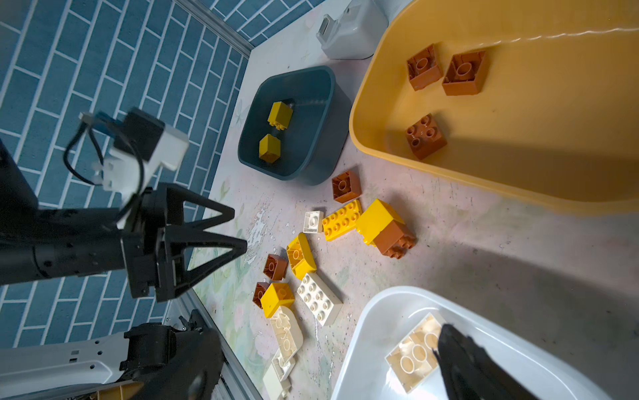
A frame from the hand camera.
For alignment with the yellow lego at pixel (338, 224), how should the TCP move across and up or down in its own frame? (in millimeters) Right: 22 millimeters, down: 71 millimeters.
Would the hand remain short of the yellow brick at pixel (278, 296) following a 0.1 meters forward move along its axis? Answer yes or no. Yes.
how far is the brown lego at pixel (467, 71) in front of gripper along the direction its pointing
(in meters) 0.207 meters.
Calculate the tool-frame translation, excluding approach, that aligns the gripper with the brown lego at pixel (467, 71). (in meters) Right: 0.152 meters, up: 0.102 meters.
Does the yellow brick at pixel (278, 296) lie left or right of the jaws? Left.
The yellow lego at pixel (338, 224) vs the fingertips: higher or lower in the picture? Higher.
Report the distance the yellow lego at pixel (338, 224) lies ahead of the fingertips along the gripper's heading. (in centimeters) 20.8 centimeters.
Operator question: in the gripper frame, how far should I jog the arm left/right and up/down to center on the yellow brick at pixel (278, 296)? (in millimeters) Left: 66 millimeters, down: 173 millimeters.
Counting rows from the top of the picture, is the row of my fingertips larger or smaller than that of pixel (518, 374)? Smaller.
